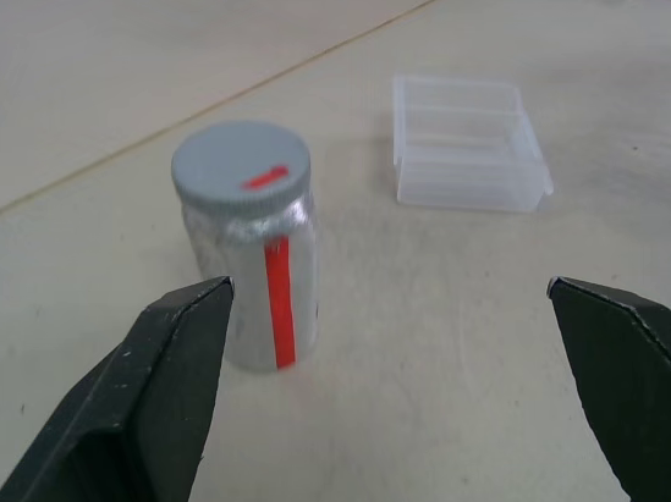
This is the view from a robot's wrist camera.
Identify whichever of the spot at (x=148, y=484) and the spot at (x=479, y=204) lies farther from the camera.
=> the spot at (x=479, y=204)
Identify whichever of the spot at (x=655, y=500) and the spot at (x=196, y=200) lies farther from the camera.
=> the spot at (x=196, y=200)
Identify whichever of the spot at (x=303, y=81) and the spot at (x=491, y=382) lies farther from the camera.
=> the spot at (x=303, y=81)
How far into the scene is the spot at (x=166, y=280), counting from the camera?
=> 26.4 cm
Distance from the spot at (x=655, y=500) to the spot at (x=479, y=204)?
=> 25.8 cm
